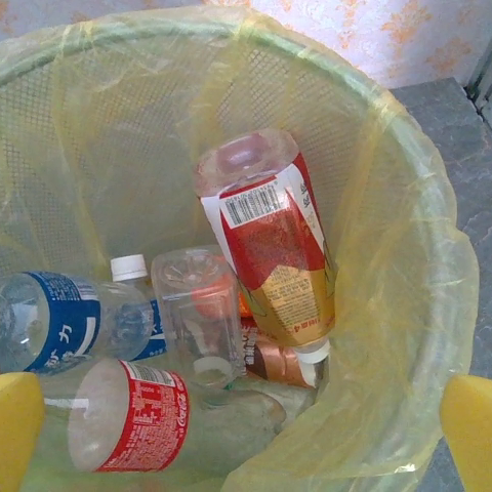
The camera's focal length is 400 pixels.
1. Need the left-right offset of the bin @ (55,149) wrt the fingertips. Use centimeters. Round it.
That's 12 cm left.
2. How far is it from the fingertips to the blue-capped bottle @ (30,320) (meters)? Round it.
Something like 0.17 m.
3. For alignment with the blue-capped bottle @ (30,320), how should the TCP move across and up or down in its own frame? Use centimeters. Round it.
You'd move 11 cm left and 6 cm down.
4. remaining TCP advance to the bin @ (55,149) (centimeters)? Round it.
The bin @ (55,149): 19 cm.
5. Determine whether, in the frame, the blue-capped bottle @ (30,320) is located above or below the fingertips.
In the frame, the blue-capped bottle @ (30,320) is above the fingertips.
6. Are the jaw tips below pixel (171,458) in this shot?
No.
